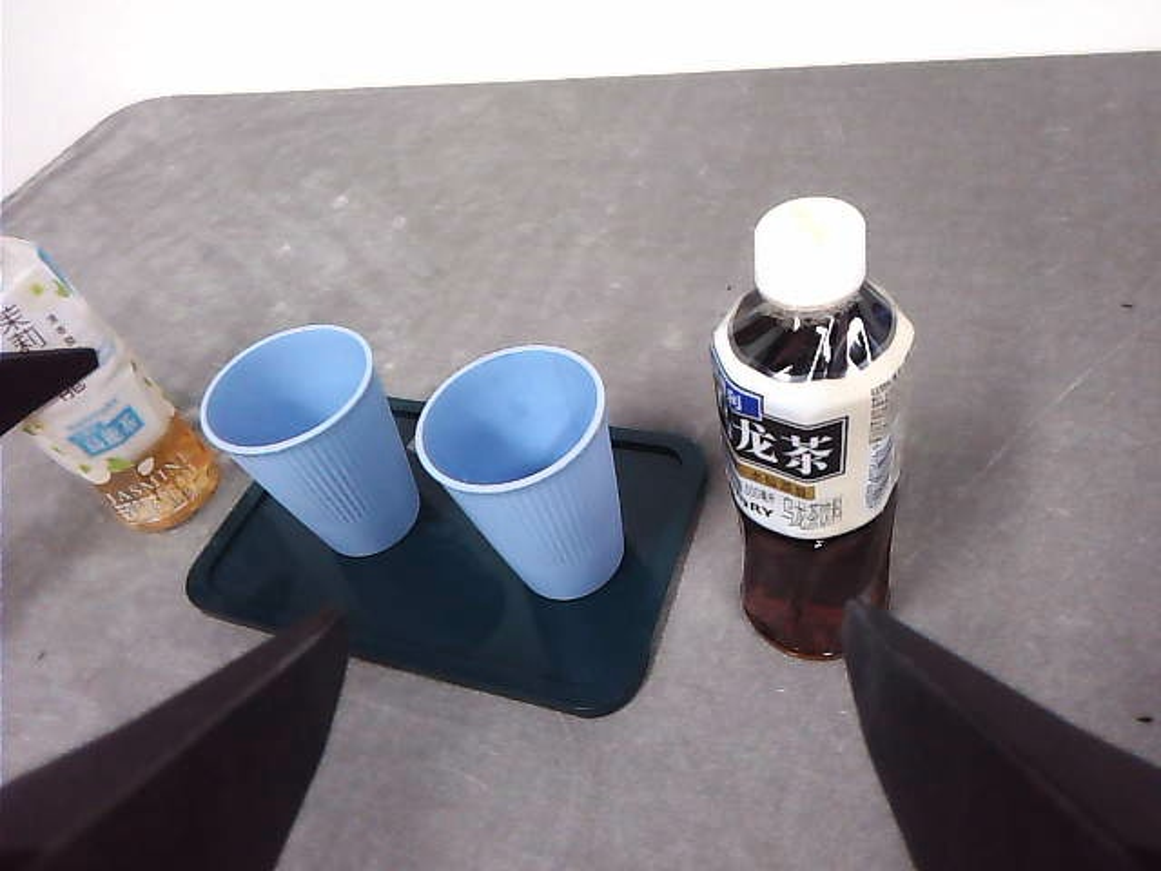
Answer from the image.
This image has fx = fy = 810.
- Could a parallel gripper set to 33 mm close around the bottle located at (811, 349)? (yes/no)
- no
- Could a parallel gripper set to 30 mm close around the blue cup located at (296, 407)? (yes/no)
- no
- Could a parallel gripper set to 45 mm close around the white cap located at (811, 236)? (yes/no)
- yes
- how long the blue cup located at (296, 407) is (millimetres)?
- 117 mm
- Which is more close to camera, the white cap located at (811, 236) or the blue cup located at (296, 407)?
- the white cap
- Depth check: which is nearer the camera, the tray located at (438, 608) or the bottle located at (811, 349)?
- the bottle
